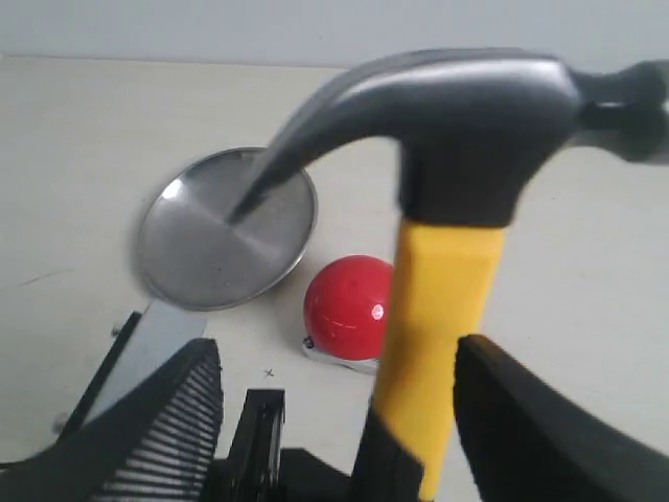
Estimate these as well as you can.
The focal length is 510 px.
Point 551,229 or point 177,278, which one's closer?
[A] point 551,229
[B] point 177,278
A

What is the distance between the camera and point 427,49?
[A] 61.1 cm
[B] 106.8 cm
A

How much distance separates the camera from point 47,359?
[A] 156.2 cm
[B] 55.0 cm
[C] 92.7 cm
B

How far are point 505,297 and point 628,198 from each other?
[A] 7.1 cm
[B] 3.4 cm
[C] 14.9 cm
C

